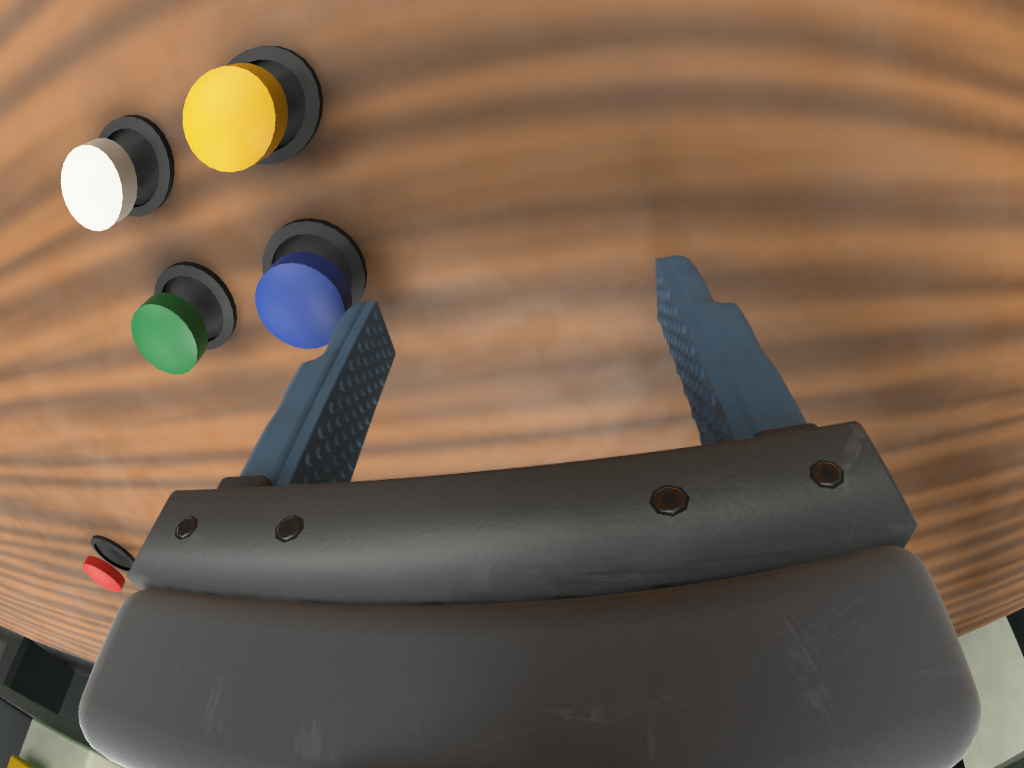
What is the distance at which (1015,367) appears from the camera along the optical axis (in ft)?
0.583

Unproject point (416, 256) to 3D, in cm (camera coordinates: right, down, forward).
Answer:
(-3.1, -4.1, 16.3)

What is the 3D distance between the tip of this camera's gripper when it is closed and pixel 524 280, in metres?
0.020

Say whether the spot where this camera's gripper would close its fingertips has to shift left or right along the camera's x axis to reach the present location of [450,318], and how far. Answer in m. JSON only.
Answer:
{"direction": "left", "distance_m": 0.023}

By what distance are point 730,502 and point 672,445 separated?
0.161 meters

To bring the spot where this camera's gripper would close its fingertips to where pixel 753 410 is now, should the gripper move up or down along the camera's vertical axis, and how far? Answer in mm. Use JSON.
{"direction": "down", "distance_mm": 27}

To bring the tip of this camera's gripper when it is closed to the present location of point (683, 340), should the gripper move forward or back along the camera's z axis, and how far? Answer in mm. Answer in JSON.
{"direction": "back", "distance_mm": 36}

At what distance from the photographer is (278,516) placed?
6.8cm

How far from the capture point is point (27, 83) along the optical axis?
0.370 feet

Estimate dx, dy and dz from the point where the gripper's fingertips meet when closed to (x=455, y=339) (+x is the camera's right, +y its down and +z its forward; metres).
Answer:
(-0.022, 0.007, 0.032)

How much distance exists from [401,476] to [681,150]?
17.4 centimetres

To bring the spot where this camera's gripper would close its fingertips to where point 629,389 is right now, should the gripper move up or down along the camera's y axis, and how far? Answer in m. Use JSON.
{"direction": "down", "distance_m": 0.025}

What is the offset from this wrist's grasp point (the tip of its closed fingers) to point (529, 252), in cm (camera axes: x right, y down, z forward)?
(0.4, -1.9, 1.1)

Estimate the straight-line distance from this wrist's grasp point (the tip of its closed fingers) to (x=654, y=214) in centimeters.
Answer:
5.2

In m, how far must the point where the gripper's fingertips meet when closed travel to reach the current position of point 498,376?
0.046

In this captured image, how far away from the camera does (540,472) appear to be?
6.7cm

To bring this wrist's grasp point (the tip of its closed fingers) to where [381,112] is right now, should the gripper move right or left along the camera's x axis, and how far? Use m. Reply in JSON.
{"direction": "left", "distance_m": 0.040}

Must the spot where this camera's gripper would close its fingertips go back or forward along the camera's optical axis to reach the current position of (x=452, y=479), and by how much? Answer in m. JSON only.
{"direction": "back", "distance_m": 0.082}

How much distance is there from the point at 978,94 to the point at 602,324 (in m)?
0.169

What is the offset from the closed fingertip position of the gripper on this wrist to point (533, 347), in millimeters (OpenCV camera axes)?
(6, 10, 33)
